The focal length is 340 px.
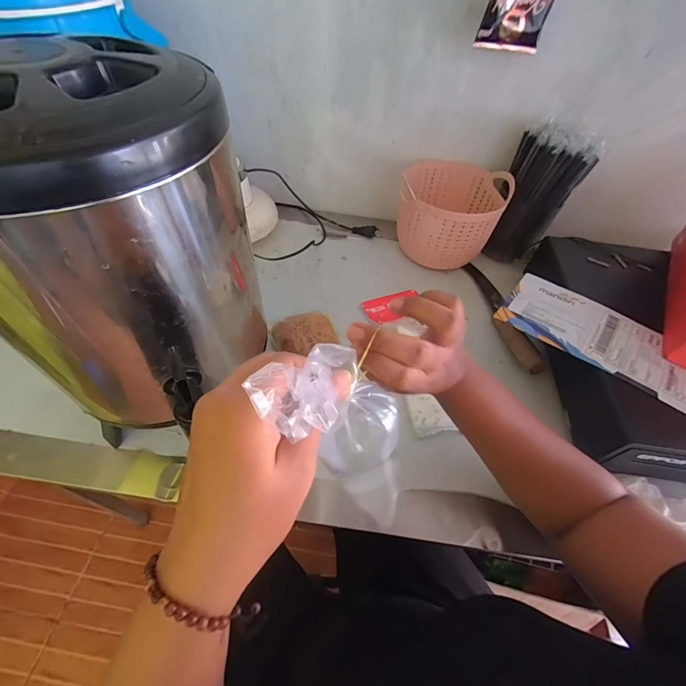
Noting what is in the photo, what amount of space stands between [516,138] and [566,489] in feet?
1.721

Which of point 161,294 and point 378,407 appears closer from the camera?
point 378,407

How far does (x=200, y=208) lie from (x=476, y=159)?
0.528 meters

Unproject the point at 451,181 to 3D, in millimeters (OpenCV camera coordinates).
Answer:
(207, -307, 639)

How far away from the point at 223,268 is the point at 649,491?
523mm

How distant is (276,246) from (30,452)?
0.463 metres

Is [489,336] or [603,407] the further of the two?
[489,336]

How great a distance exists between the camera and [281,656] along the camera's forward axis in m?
0.380

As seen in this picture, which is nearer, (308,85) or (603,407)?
(603,407)

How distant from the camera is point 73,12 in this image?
0.369 meters

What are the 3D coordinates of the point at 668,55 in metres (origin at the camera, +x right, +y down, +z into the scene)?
(0.447, -0.395, 0.462)

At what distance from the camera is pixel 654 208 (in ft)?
2.025

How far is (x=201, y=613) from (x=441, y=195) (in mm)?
707

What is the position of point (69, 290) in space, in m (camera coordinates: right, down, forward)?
(-0.195, -0.037, 0.239)

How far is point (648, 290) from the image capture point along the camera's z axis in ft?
1.668

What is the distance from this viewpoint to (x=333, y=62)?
530mm

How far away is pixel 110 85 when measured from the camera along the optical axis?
21.0cm

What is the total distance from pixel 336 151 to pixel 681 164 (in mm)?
549

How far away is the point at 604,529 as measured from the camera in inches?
11.70

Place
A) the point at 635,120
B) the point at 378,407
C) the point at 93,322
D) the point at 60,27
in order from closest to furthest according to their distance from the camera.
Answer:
the point at 378,407 < the point at 93,322 < the point at 60,27 < the point at 635,120

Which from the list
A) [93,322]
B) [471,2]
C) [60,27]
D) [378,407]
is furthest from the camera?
[471,2]

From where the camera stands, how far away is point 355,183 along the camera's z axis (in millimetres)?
687

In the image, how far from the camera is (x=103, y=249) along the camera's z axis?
0.227 metres
